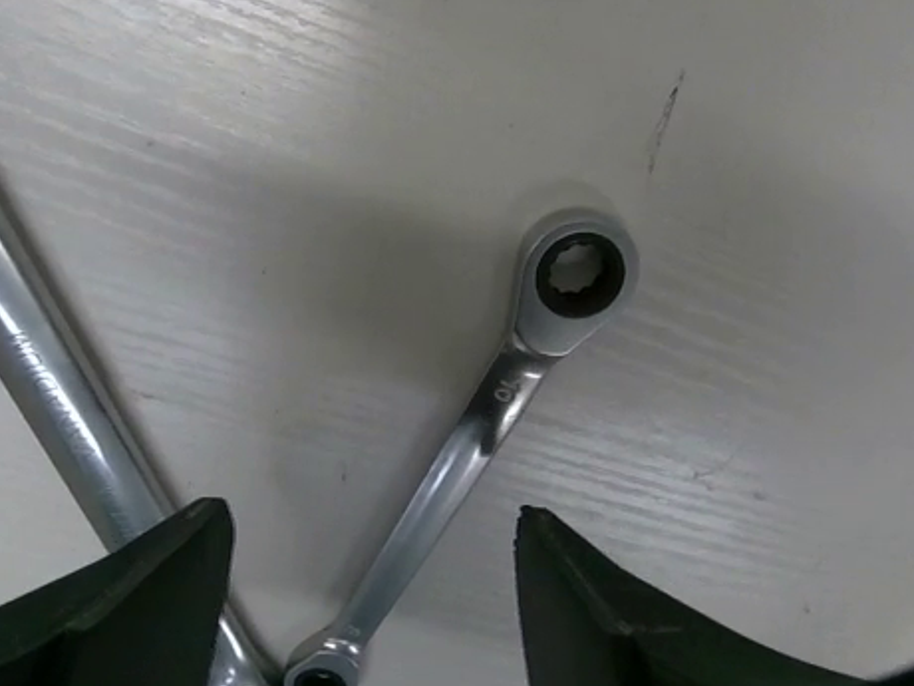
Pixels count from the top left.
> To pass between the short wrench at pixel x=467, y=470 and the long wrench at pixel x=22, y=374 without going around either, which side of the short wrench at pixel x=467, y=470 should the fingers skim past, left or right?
left
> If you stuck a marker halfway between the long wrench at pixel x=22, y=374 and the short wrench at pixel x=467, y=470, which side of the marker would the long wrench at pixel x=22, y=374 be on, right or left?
left
